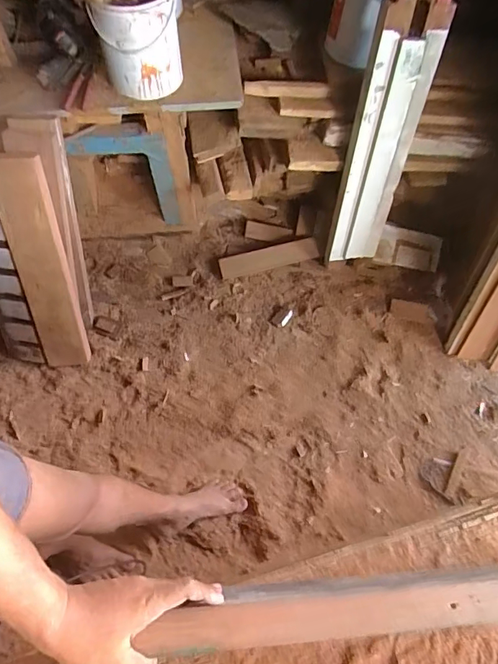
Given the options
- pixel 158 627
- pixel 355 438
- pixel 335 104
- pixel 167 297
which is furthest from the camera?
pixel 167 297

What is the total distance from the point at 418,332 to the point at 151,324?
833 mm

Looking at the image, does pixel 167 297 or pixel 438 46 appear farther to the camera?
pixel 167 297

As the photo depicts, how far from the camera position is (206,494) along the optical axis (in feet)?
3.856

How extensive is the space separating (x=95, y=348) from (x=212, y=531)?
24.46 inches

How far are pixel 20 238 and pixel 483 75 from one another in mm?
1322

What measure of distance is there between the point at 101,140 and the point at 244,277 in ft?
1.866

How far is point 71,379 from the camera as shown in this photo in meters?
1.298

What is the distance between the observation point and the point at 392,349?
1.402 m

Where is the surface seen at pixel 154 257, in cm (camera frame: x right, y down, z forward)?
(-31.3, -24.5, 148.8)

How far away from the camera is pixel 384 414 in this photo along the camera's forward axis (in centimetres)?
132.1

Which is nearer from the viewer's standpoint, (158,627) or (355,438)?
(158,627)

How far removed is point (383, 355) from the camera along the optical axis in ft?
4.570

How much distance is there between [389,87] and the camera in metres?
1.022

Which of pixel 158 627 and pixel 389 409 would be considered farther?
pixel 389 409

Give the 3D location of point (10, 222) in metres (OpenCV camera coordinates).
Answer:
(-0.561, -0.257, 1.062)

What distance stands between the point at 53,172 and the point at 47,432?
2.244ft

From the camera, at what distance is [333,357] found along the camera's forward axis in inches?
54.21

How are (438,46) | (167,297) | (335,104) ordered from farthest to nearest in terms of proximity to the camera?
(167,297), (335,104), (438,46)

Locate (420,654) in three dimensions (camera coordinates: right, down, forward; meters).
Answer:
(0.212, 0.401, 0.554)

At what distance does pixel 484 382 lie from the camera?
1.356m

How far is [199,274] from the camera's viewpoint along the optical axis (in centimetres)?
146.7

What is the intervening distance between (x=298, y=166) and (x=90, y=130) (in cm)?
55.3
